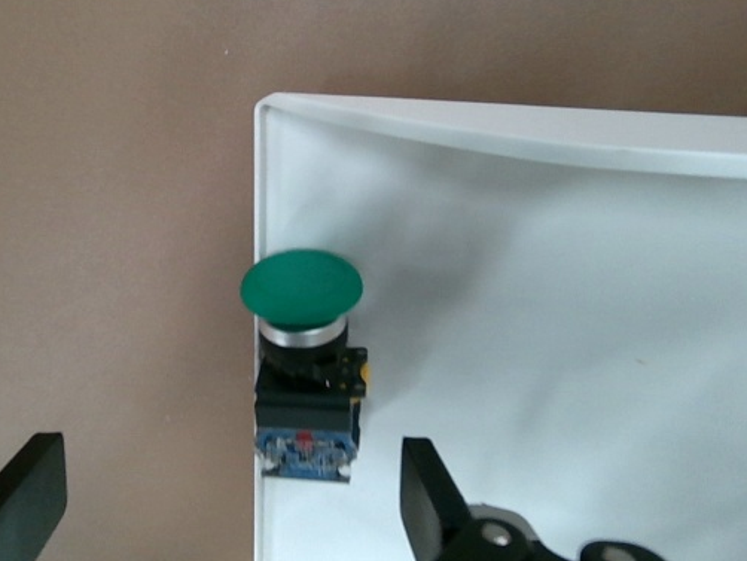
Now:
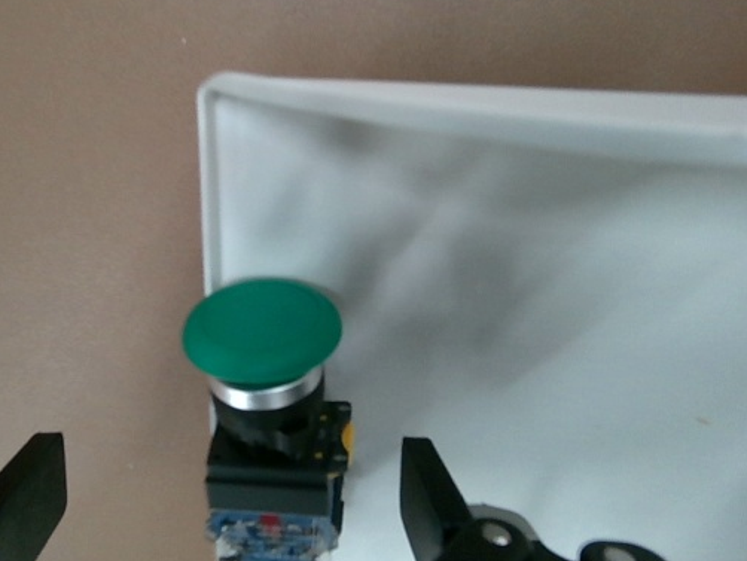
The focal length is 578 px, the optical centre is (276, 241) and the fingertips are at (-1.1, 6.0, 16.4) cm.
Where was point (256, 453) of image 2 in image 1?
[295, 382]
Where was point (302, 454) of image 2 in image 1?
[331, 383]
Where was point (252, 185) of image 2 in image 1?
[294, 176]
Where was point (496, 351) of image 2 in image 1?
[483, 308]
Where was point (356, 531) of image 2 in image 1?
[370, 449]
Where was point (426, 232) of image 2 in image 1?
[433, 214]
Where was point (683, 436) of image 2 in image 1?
[630, 376]
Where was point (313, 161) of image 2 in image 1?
[342, 158]
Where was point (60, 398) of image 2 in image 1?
[104, 359]
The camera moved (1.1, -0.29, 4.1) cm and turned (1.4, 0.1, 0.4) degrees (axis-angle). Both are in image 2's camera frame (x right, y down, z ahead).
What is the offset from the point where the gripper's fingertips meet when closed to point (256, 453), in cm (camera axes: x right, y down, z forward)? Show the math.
Match in image 1: (295, 382)
Lens distortion: small
With the camera's turn undone = (295, 382) rotated by (-1.4, -0.1, -0.4) degrees = (295, 397)
Shift in y = 397 - 453 = -56 px
Pixels from centre = 397 - 241 = 156 px
Depth = (focal length * move down - pixels from centre * move ahead) / shift = (578 * (-0.29) - 156 * 4.1) / (-56) = (-167.62 - 639.6) / (-56) = -807.22 / (-56) = 14.4 cm
Right of the camera = (x - centre x) * depth / focal length = (256 - 276) * 14.4 / 578 = -0.5 cm
Down from the camera = (y - centre y) * depth / focal length = (453 - 241) * 14.4 / 578 = 5.3 cm
Offset = (right, down, depth) - fingertips = (-0.5, 5.3, 14.4) - (-1.1, 6.0, 16.4) = (0.6, -0.7, -2.0) cm
Between the fingers? yes
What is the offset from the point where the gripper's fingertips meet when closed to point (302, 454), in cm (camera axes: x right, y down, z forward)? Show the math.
Match in image 1: (331, 383)
Lens distortion: small
With the camera's turn undone = (331, 383) rotated by (-1.4, -0.1, -0.4) degrees = (331, 398)
Shift in y = 398 - 454 = -56 px
Pixels from centre = 398 - 241 = 157 px
Depth = (focal length * move down - pixels from centre * move ahead) / shift = (578 * (-0.29) - 157 * 4.1) / (-56) = (-167.62 - 643.7) / (-56) = -811.32 / (-56) = 14.5 cm
Right of the camera = (x - centre x) * depth / focal length = (302 - 276) * 14.5 / 578 = 0.7 cm
Down from the camera = (y - centre y) * depth / focal length = (454 - 241) * 14.5 / 578 = 5.3 cm
Offset = (right, down, depth) - fingertips = (0.7, 5.3, 14.5) - (-1.1, 6.0, 16.4) = (1.8, -0.7, -1.9) cm
Between the fingers? yes
